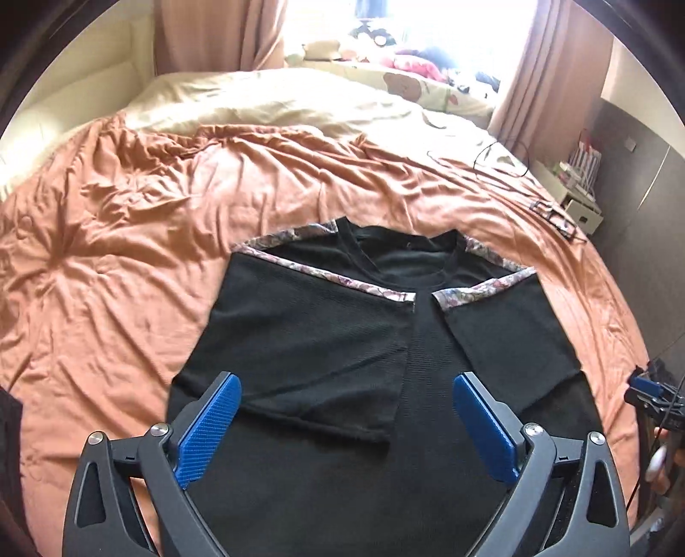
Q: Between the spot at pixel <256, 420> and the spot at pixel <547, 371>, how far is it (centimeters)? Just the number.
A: 37.9
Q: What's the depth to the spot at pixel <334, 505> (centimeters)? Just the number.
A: 17.7
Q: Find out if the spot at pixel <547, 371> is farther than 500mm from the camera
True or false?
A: false
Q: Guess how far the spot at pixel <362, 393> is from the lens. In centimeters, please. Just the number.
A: 24.6
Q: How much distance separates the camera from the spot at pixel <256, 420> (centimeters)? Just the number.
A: 21.9
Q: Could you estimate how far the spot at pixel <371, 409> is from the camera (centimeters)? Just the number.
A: 23.6
